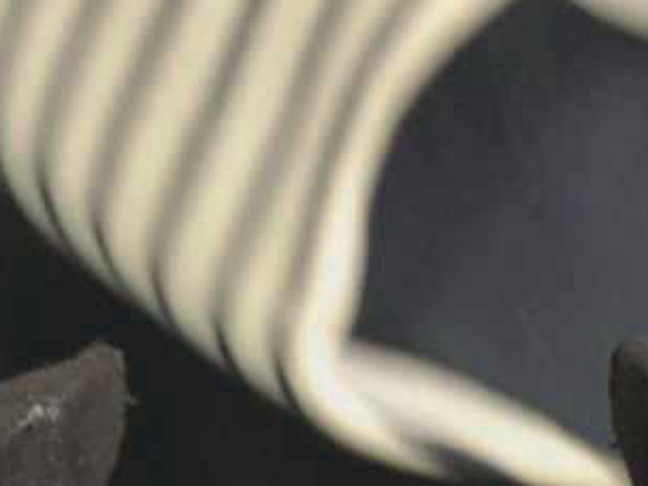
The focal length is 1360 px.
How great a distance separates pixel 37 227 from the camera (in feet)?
1.101

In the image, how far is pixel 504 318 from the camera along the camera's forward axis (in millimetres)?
270

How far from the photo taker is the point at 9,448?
0.382 ft

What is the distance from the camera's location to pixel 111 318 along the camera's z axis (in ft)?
1.071

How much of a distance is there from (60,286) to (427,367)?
0.103 meters

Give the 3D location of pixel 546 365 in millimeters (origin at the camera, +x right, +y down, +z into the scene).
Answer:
(44, 24, 266)

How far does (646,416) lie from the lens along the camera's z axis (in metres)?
0.141

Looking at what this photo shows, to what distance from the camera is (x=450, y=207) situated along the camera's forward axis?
277 mm

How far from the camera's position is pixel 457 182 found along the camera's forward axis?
0.908ft

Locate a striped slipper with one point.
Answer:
(273, 92)

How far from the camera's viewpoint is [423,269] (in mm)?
278

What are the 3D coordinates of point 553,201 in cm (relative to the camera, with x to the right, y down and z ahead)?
(4.6, -0.8, 26.9)
